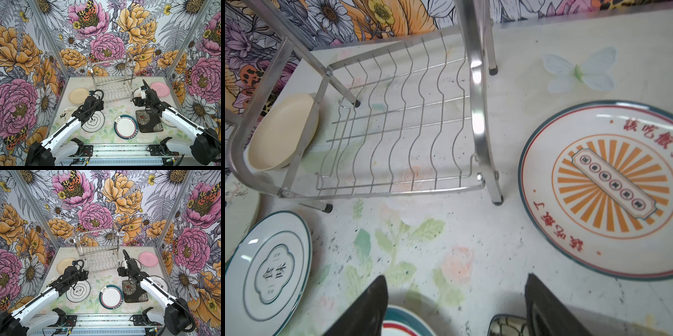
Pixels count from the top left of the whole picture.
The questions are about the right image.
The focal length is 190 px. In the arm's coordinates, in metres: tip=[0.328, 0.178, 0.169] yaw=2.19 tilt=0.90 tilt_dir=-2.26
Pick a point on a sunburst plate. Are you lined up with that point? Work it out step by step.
Sunburst plate: at (623, 189)
Going straight down, the gripper lands at: (493, 270)
Gap right in the picture ≈ 0.159 m
Gap up in the picture ≈ 0.083 m
Picture right, in the arm's axes = (cos(yaw), sin(yaw)) = (cos(2.19), sin(2.19)) = (-0.580, 0.814)
Picture up, in the arm's axes = (-sin(yaw), cos(yaw)) = (-0.814, -0.580)
Move = gap right · picture right + gap up · picture up = 0.159 · (-0.580, 0.814) + 0.083 · (-0.814, -0.580) = (-0.160, 0.081) m
Target = tip + move = (0.328, 0.178) + (-0.160, 0.081) = (0.168, 0.259) m
Distance to move = √((-0.160)² + 0.081²) = 0.179 m
Lined up (within 0.02 m)? 0.179 ≥ 0.02, so no
